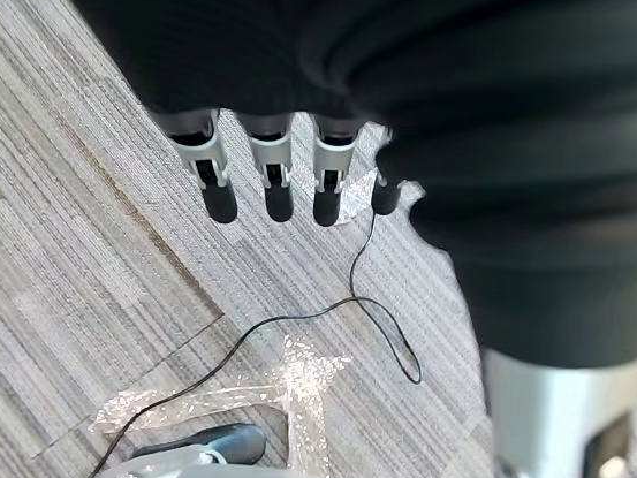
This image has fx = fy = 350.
Prompt: depth of point (9,191)
A: 166.7 inches
B: 23.1 inches
C: 44.6 inches
D: 86.3 inches
Response: B

Prompt: For this image, is the camera closer to point (206,100) or not, when compared with point (455,286)?
A: Yes
B: No
Response: A

Prompt: Measure how far point (412,450) and point (9,191) are from each other.
A: 3.3 inches
B: 33.0 inches
C: 7.2 inches
D: 15.4 inches
Response: B

Prompt: Give me the range from the camera to point (191,323).
A: 23.3 inches
B: 45.9 inches
Response: A

